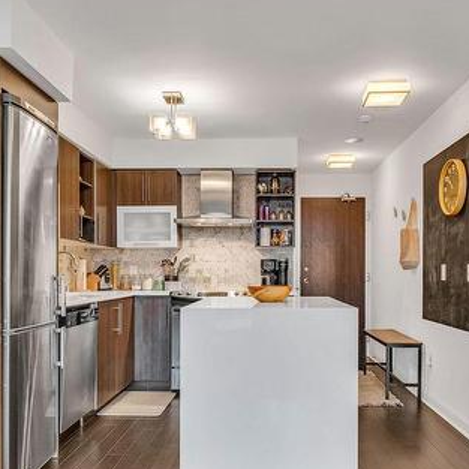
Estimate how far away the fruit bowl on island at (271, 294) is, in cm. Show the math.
Edges: (247, 291), (290, 291)
Physical span ≈ 25.7 cm
Span in the image = 290 - 247 = 43 px
Focal length ≈ 550 px
Depth = focal length · physical span / span in the image = 550 · 25.7 / 43 = 328.7 cm
